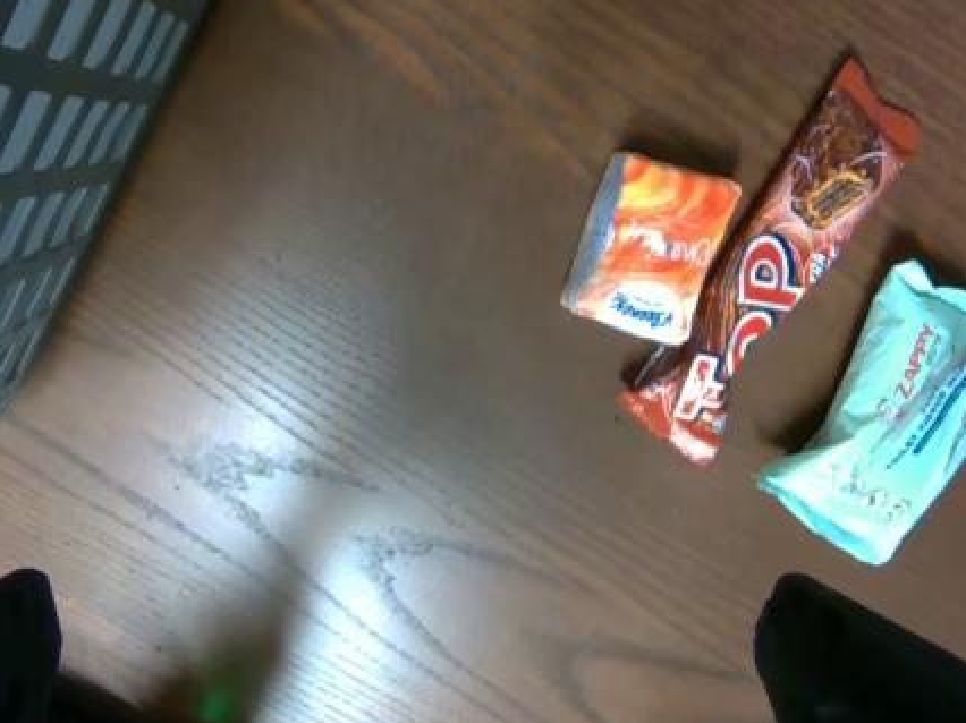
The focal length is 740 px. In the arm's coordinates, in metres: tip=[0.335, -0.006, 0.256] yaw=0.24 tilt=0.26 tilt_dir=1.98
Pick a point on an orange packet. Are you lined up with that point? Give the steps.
Orange packet: at (661, 209)
Spot straight below the gripper: (425, 312)
Gap right in the image ≈ 0.099 m
Gap up in the image ≈ 0.050 m
Image right, in the arm's axes = (cos(yaw), sin(yaw)) = (cos(0.24), sin(0.24)) = (0.971, 0.238)
Image up, in the arm's axes = (-sin(yaw), cos(yaw)) = (-0.238, 0.971)
Move = gap right × image right + gap up × image up = 0.099 × (0.971, 0.238) + 0.050 × (-0.238, 0.971) = (0.084, 0.072) m
Target = tip + move = (0.335, -0.006) + (0.084, 0.072) = (0.419, 0.066) m
Distance to move = √(0.084² + 0.072²) = 0.111 m
Lined up (within 0.02 m)? 0.111 ≥ 0.02, so no
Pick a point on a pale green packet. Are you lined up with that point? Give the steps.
Pale green packet: at (944, 350)
Spot straight below the gripper: (425, 312)
Gap right in the image ≈ 0.220 m
Gap up in the image ≈ -0.006 m
Image right, in the arm's axes = (cos(yaw), sin(yaw)) = (cos(0.24), sin(0.24)) = (0.971, 0.238)
Image up, in the arm's axes = (-sin(yaw), cos(yaw)) = (-0.238, 0.971)
Move = gap right × image right + gap up × image up = 0.220 × (0.971, 0.238) + (-0.006) × (-0.238, 0.971) = (0.215, 0.047) m
Target = tip + move = (0.335, -0.006) + (0.215, 0.047) = (0.550, 0.041) m
Distance to move = √(0.215² + 0.047²) = 0.220 m
Lined up (within 0.02 m)? 0.220 ≥ 0.02, so no
